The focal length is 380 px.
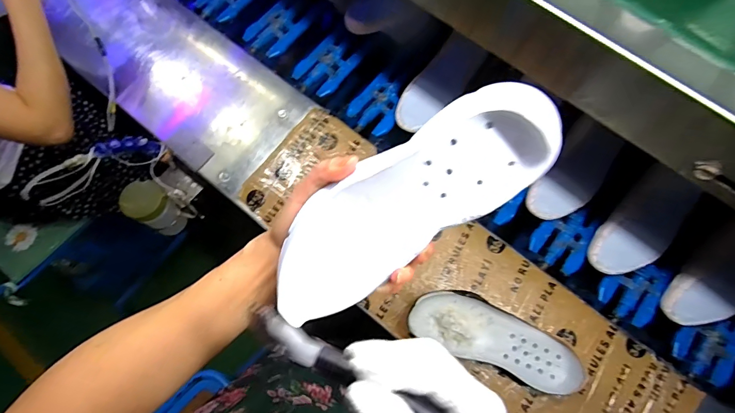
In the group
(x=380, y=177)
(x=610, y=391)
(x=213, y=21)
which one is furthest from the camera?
(x=213, y=21)

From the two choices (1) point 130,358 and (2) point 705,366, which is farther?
(2) point 705,366

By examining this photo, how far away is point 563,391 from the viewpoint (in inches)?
21.70

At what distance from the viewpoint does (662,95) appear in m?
0.575

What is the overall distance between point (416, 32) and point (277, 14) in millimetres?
295

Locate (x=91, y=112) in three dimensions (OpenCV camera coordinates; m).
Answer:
(-0.602, -0.204, 0.835)

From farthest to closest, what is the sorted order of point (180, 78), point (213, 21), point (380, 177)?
point (213, 21) > point (180, 78) > point (380, 177)

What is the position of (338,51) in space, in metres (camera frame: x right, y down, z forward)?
(-0.058, -0.309, 0.764)

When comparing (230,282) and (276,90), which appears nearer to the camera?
(230,282)

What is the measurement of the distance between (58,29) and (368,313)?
85.2 cm

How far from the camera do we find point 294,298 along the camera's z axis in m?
0.298

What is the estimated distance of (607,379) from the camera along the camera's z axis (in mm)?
581

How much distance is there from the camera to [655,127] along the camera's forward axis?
0.583 m

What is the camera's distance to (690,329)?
2.032 feet

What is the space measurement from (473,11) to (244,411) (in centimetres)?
73.3

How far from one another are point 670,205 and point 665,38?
1.098 ft

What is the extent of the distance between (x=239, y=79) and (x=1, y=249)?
68.8cm

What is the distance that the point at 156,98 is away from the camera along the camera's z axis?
734mm

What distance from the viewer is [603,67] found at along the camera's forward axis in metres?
0.624

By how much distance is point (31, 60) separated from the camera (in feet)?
1.958

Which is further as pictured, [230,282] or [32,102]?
[32,102]

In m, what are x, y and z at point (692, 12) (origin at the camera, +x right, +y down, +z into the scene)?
(0.284, -0.170, 0.334)

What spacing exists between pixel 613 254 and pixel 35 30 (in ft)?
3.259
